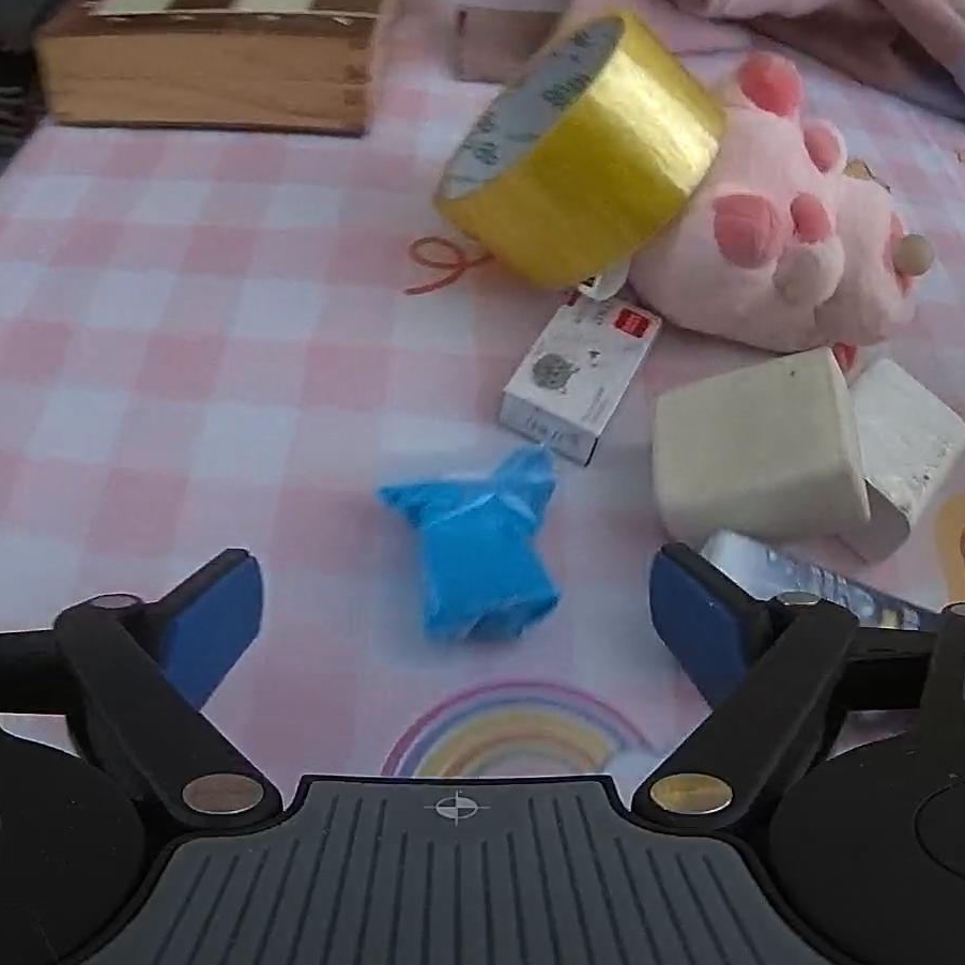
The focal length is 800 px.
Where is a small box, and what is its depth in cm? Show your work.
Pixel: (579, 373)
Endpoints: (532, 345), (624, 394)
Size in pixels = √((624 − 532)² + (394 − 345)²) = 104 px
Actual size ≈ 3.1 cm
Depth = focal length × actual size / size in pixels = 800 × 3.1 / 104 = 23.8 cm
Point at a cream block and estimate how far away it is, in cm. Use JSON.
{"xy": [761, 448], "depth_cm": 18.9}
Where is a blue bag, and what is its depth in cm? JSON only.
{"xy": [480, 555], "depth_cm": 18.6}
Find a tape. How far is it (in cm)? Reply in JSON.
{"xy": [582, 154], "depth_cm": 20.8}
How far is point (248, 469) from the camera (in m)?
0.218
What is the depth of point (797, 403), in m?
0.188
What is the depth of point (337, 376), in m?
0.242
